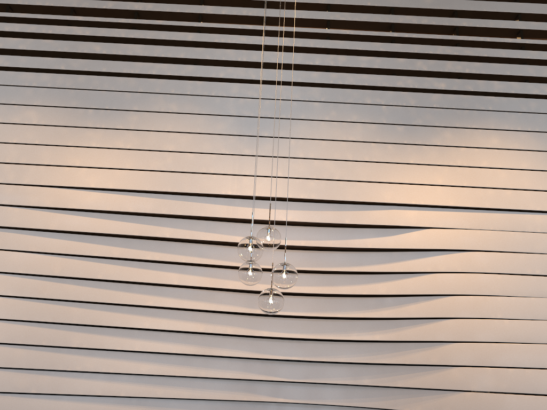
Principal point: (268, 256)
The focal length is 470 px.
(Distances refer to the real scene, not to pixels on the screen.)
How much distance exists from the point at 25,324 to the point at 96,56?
7.85 ft

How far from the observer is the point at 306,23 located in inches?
174

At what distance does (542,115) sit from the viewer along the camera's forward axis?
13.3ft

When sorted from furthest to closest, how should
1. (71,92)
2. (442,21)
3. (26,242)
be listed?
(442,21), (71,92), (26,242)

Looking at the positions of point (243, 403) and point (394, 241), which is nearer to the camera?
point (394, 241)

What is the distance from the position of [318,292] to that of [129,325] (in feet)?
5.15

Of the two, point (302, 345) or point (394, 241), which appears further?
point (302, 345)

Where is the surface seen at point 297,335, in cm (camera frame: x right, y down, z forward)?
(25, 68, 402)

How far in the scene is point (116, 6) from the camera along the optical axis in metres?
4.34

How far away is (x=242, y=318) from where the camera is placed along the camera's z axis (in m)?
4.01

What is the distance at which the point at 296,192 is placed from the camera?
383 centimetres

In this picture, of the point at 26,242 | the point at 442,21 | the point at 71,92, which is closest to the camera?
the point at 26,242

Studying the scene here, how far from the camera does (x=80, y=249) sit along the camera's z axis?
149 inches

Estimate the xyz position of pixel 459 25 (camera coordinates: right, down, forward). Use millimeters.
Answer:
(1759, -2123, 4334)

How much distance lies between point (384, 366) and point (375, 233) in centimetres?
110

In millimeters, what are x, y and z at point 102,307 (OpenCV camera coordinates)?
(-1331, 418, 3795)

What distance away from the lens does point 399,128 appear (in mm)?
3989

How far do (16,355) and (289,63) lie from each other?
10.8 feet

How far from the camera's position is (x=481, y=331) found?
3.56 m

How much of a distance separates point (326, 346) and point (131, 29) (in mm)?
3373

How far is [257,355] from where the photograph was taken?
404 centimetres

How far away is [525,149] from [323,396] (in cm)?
271

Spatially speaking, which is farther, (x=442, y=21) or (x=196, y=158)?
(x=442, y=21)
